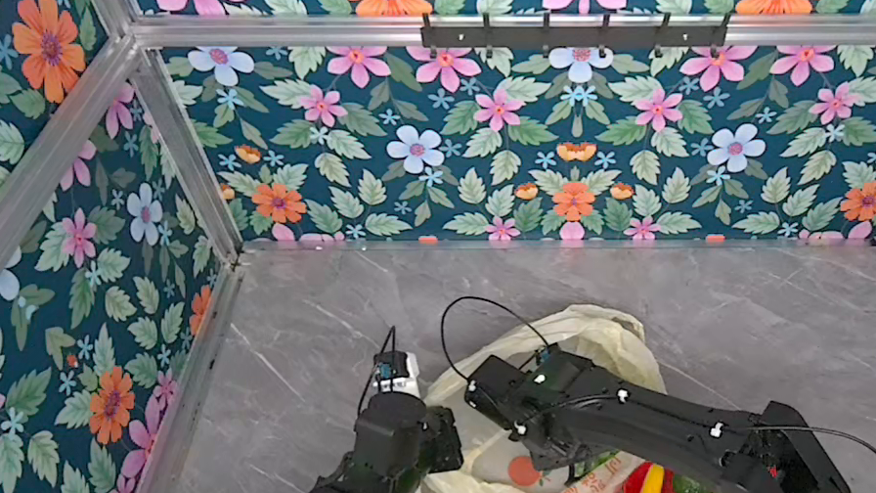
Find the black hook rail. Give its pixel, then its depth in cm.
(546, 37), 93.9 cm
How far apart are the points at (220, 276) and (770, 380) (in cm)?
93.2
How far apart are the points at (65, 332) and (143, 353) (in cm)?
16.8
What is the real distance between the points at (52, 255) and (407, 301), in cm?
48.4
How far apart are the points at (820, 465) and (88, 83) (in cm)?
91.4
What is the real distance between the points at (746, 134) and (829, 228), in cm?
27.0
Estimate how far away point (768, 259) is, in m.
1.24
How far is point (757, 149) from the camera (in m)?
1.12
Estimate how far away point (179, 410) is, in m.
1.08
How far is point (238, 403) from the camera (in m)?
1.04
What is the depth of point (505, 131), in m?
1.10
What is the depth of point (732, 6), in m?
0.94
